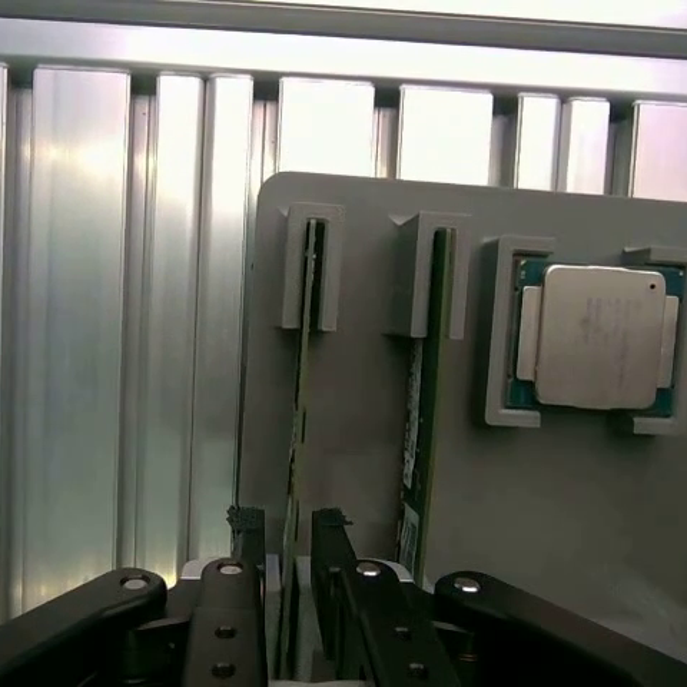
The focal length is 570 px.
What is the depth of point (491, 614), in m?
0.093
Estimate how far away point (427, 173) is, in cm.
18.5
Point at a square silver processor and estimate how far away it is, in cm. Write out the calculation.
Pixel: (601, 314)
Edges: (595, 409), (605, 267)
Size in pixels = √((605 − 595)² + (409 − 267)²) = 142 px
Physical size ≈ 4.3 cm
Distance = focal length × physical size ÷ size in pixels = 570 × 4.3 ÷ 142 = 17.3 cm
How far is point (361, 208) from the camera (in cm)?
18.0
